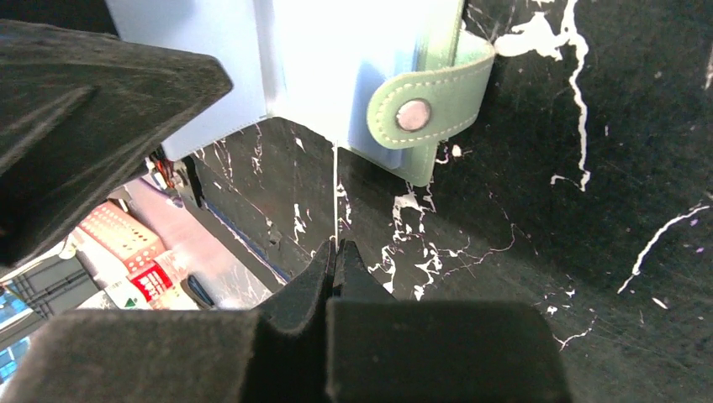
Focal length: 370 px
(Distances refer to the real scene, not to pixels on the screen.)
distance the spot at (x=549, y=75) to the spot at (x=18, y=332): 120 inches
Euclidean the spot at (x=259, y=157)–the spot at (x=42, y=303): 110 inches
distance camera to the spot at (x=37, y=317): 87 inches
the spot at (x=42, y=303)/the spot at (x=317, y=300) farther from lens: the spot at (x=42, y=303)
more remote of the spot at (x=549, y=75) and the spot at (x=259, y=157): the spot at (x=259, y=157)
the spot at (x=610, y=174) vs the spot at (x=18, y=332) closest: the spot at (x=610, y=174)
